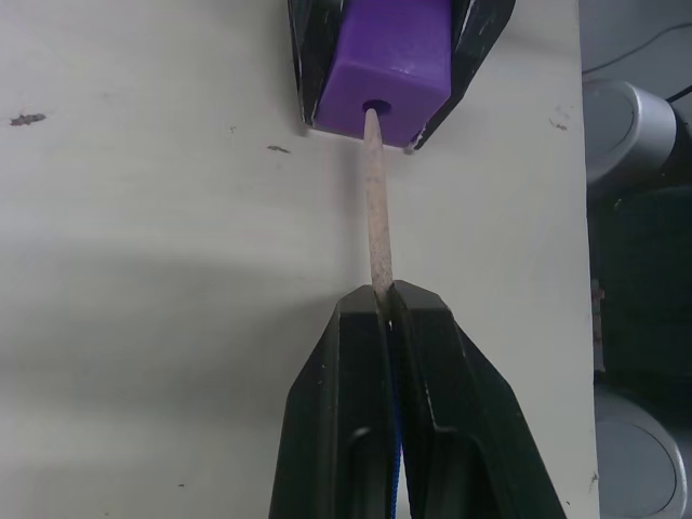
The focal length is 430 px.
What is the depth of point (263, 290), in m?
0.107
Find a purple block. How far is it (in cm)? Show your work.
Pixel: (393, 56)
Edge pixels: (335, 52), (450, 79)
Span in pixels = √((450 − 335)² + (79 − 52)²) = 118 px
True span ≈ 2.7 cm
Distance from the camera = focal length × true span / span in pixels = 430 × 2.7 / 118 = 9.8 cm
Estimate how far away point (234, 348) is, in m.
0.102
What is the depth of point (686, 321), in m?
0.254
